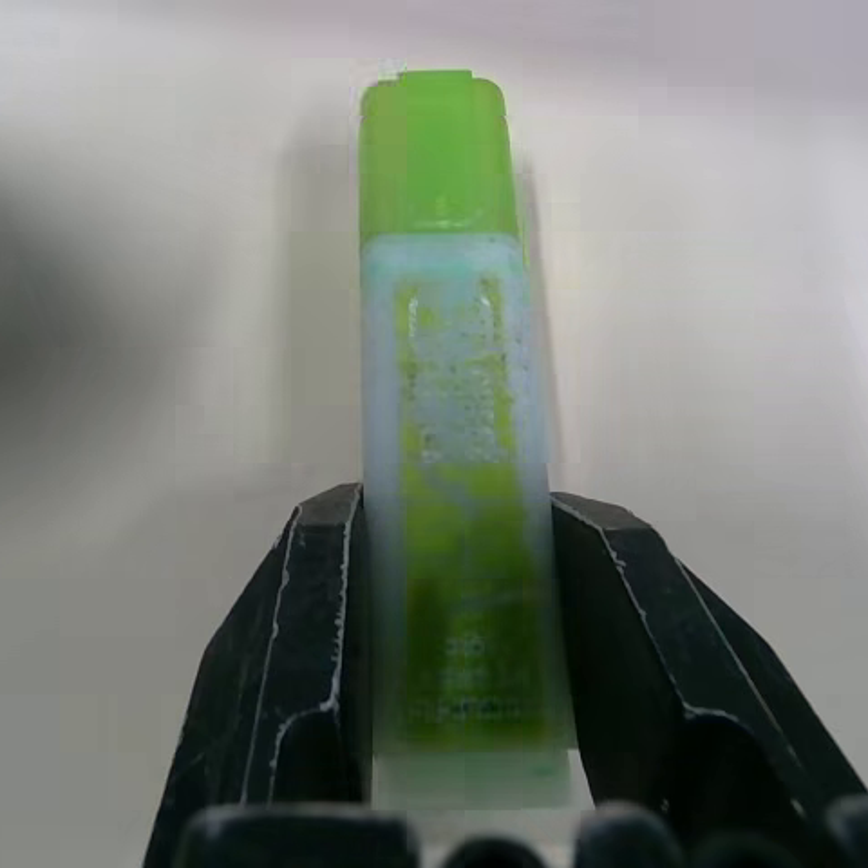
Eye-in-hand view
Input: How long is the green highlighter at (472, 706) please?
Output: 97 mm
Input: To pick up the green highlighter at (472, 706), how wide is it across?
Output: 22 mm
Input: What distance is the green highlighter at (472, 706) from the camera at?
Output: 78 mm
